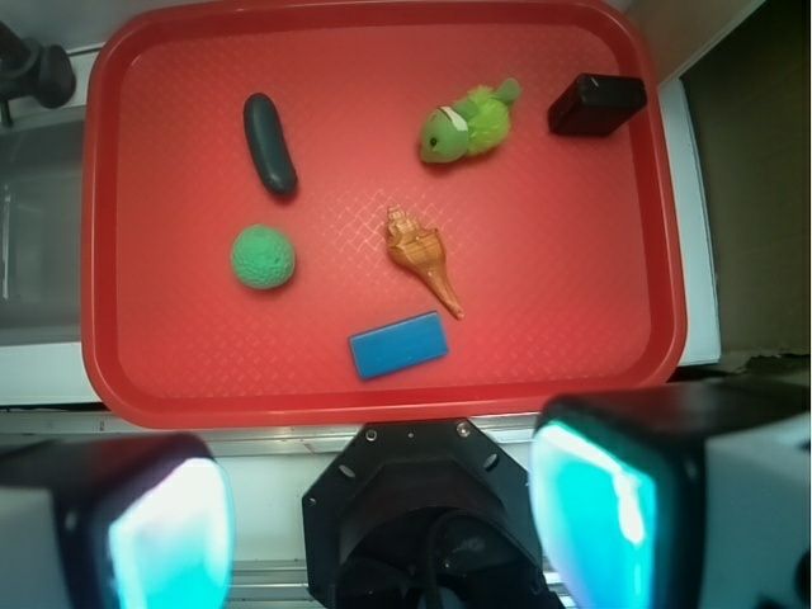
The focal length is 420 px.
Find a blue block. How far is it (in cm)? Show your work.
Location: (399, 345)
Endpoints: (354, 360), (444, 332)
Apparent size = √((444 − 354)² + (360 − 332)²) = 94 px
True size ≈ 6.2 cm
Distance from the camera = focal length × true size ÷ apparent size = 420 × 6.2 ÷ 94 = 27.7 cm
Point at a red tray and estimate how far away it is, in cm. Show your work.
Location: (114, 254)
Endpoints: (83, 220), (671, 196)
Apparent size = √((671 − 83)² + (220 − 196)²) = 588 px
True size ≈ 40.9 cm
Distance from the camera = focal length × true size ÷ apparent size = 420 × 40.9 ÷ 588 = 29.2 cm
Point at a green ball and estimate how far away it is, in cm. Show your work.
Location: (263, 255)
Endpoints: (263, 225), (263, 289)
Apparent size = 289 − 225 = 64 px
True size ≈ 4.0 cm
Distance from the camera = focal length × true size ÷ apparent size = 420 × 4.0 ÷ 64 = 26.2 cm
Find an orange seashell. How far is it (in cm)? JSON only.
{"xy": [424, 256], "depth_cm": 26.7}
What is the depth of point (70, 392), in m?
0.281
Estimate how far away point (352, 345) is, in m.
0.273
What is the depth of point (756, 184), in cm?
26.0
